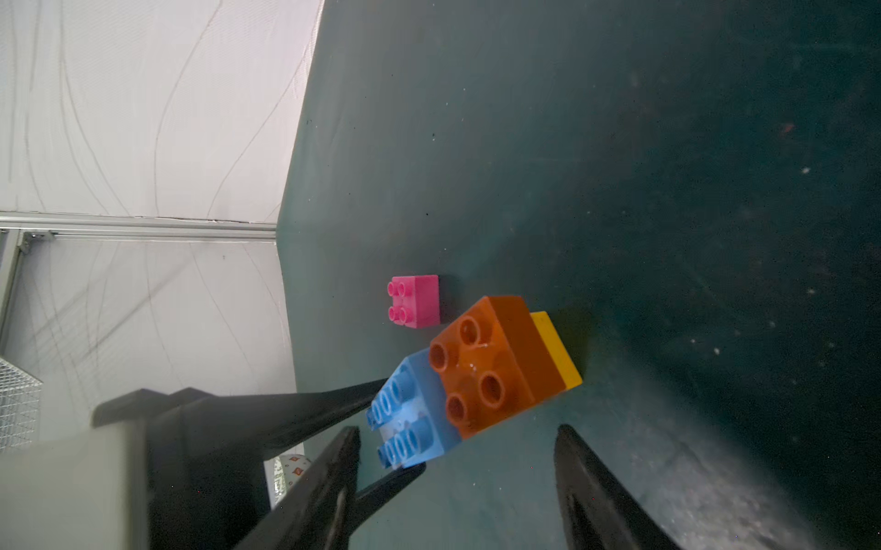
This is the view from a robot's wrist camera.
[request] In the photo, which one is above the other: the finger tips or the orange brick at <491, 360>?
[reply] the orange brick at <491, 360>
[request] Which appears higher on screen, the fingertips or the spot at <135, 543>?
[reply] the fingertips
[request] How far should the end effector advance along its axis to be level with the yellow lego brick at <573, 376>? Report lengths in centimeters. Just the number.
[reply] 3.6
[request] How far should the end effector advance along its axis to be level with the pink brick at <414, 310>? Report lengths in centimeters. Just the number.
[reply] 10.7
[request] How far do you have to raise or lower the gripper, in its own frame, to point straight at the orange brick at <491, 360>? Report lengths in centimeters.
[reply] 2.6 up
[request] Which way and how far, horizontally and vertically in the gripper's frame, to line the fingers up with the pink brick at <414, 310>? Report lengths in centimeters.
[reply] 2.3 to the left and 2.4 down
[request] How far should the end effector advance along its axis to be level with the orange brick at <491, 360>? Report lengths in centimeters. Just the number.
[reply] 0.7
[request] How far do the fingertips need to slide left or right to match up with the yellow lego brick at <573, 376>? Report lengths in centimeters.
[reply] 5.2 to the right
